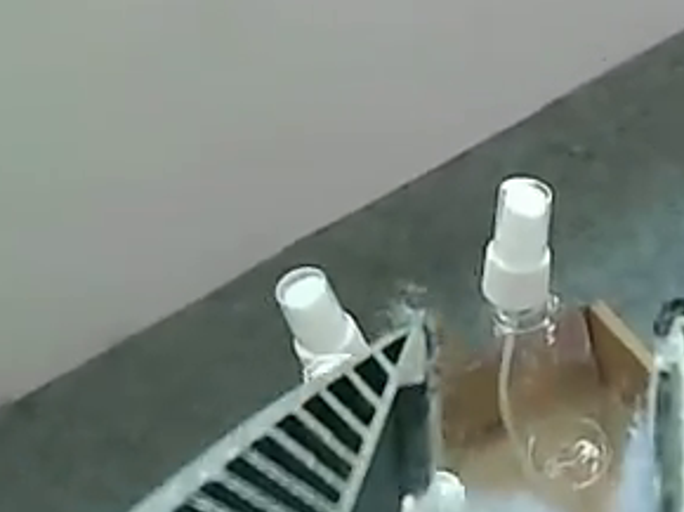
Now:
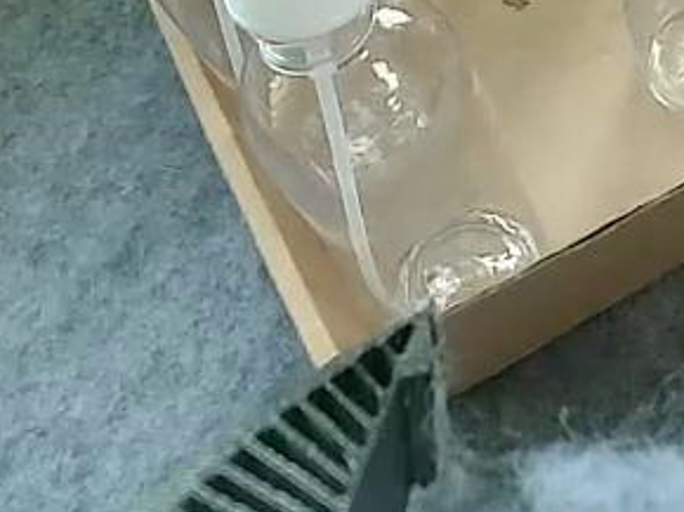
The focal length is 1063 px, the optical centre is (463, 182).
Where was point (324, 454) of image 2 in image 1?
on the gripper
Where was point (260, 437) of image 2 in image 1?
on the gripper
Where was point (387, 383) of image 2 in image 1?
on the gripper
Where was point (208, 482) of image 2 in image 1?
on the gripper
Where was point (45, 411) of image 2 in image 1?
out of view
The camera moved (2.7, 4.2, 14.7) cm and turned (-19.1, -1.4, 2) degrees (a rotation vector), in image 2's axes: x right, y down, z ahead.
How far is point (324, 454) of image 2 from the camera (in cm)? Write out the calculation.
In image 1: it moves with the camera, so can't triangulate
Depth ≈ 10.7 cm
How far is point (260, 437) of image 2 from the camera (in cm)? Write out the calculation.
In image 1: it moves with the camera, so can't triangulate
Depth ≈ 10.6 cm
